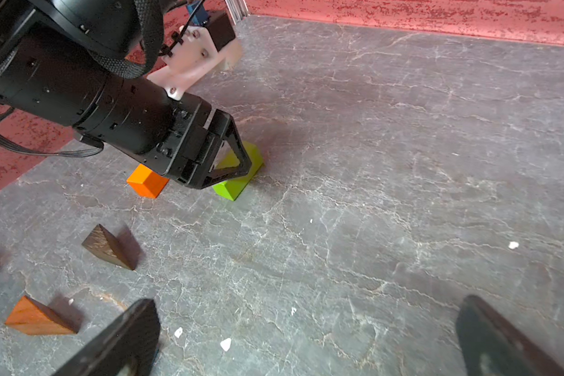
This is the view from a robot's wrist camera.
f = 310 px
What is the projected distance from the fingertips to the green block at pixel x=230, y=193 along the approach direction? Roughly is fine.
~23 cm
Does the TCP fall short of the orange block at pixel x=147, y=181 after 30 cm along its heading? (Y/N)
N
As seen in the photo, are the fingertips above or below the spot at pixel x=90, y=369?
above
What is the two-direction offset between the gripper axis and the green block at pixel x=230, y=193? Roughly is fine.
left by 8 cm / down by 12 cm
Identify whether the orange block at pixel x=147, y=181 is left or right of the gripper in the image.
left
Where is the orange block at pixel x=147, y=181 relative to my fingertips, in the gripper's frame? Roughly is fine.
left by 20 cm / down by 12 cm / forward by 26 cm
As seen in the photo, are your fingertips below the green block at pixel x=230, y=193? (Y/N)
Y
